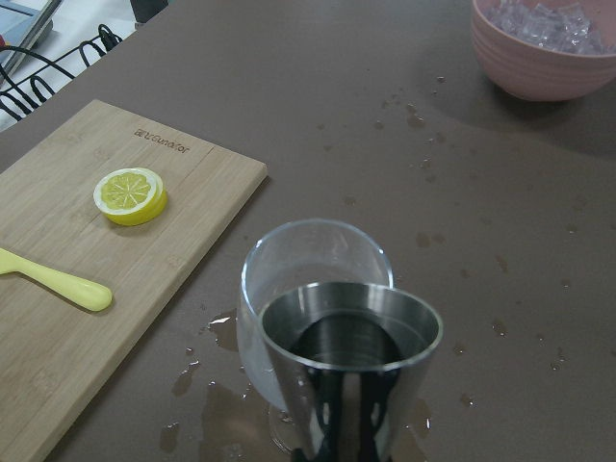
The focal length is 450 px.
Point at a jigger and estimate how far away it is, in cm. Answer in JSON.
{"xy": [351, 346], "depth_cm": 16.9}
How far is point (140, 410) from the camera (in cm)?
33.8
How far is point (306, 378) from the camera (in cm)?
13.7
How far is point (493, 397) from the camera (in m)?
0.344
